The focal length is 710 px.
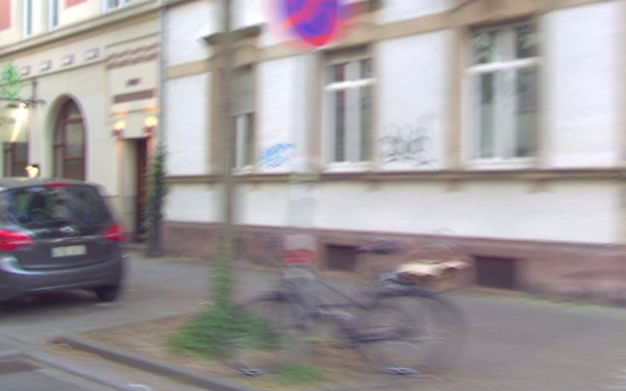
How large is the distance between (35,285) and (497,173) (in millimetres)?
5530

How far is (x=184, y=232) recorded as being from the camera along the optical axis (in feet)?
44.5

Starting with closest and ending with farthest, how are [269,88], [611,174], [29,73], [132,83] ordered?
[611,174], [269,88], [132,83], [29,73]

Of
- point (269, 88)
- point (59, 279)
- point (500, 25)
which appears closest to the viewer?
point (59, 279)

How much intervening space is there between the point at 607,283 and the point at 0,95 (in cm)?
1717

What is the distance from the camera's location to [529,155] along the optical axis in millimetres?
9080

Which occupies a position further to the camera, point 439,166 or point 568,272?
point 439,166

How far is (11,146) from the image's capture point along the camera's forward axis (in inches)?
788

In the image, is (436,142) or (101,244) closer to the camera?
(101,244)

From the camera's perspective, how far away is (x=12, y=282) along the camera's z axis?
319 inches

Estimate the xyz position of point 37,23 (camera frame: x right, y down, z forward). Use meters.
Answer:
(-6.80, -4.18, 18.23)

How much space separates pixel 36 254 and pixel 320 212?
167 inches

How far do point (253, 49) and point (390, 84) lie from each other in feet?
10.5

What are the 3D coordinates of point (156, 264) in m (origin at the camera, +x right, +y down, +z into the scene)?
(-2.77, 1.19, 13.00)

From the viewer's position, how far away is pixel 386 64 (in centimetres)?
1003

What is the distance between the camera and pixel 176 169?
13830 mm

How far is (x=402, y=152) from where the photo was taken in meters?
9.81

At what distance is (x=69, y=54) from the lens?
55.9 feet

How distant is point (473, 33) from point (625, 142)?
262 centimetres

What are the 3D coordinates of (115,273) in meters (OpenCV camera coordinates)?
(-2.34, 0.90, 8.77)

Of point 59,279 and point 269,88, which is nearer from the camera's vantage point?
point 59,279

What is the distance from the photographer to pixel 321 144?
11152 mm

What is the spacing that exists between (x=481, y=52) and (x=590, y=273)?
3392 millimetres
